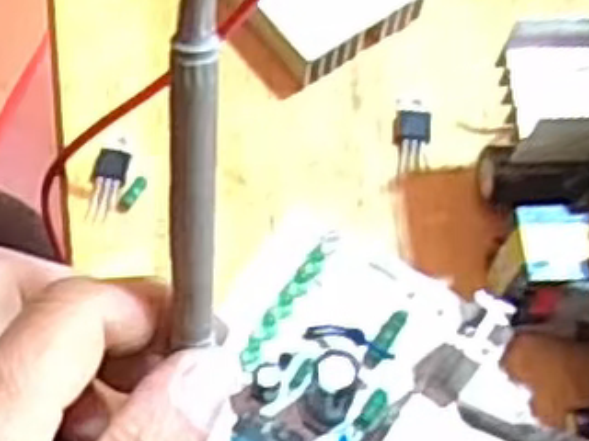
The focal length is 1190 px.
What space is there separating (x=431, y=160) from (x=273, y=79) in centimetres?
5.4

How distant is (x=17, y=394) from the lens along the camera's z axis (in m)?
0.251

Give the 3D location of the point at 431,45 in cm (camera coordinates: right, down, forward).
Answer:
(4.2, -5.5, 37.8)

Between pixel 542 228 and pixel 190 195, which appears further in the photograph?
pixel 542 228

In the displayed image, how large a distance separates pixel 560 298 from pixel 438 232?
0.151ft

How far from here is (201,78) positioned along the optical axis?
9.44 inches

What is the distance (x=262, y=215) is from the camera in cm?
35.0

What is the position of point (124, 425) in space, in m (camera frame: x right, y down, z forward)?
(-0.038, 0.046, 0.264)

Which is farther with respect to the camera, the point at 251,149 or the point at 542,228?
the point at 251,149

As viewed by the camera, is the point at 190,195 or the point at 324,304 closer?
the point at 190,195

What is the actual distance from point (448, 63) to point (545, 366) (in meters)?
0.100

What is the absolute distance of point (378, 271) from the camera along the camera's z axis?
34.1 centimetres

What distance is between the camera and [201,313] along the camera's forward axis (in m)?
0.276

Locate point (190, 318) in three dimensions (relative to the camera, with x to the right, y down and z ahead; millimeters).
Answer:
(-24, 23, 275)

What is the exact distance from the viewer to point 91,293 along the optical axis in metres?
0.271

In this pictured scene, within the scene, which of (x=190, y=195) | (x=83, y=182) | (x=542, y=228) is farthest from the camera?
(x=83, y=182)

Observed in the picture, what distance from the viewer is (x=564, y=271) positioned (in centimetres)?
31.1

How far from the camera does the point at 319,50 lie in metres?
0.357

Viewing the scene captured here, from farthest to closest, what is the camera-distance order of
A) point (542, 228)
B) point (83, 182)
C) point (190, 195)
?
point (83, 182) → point (542, 228) → point (190, 195)

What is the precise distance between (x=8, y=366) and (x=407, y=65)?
17.5 cm

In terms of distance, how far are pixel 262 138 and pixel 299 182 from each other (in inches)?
0.73

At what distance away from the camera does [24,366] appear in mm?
255

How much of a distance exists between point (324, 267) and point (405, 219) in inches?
1.20
